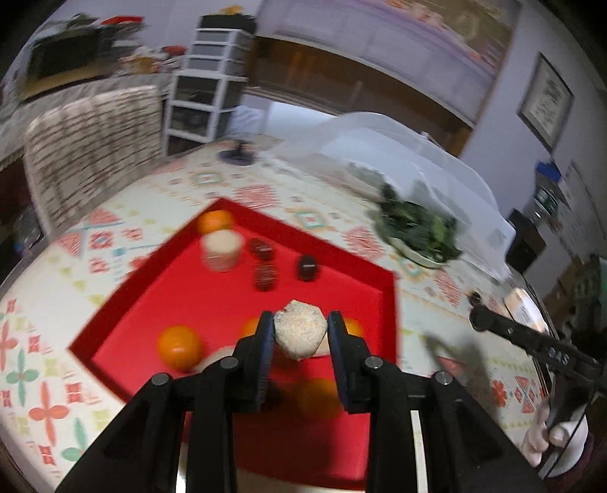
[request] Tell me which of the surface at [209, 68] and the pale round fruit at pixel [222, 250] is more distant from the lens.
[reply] The surface at [209, 68].
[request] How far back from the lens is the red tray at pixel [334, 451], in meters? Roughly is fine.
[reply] 0.13 m.
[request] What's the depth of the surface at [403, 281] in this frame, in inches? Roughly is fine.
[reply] 13 in.
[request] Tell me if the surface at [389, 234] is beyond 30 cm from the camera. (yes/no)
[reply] Yes.
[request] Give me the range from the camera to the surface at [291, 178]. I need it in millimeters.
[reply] 446 mm.
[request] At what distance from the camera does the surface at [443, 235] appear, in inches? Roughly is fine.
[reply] 15 in.
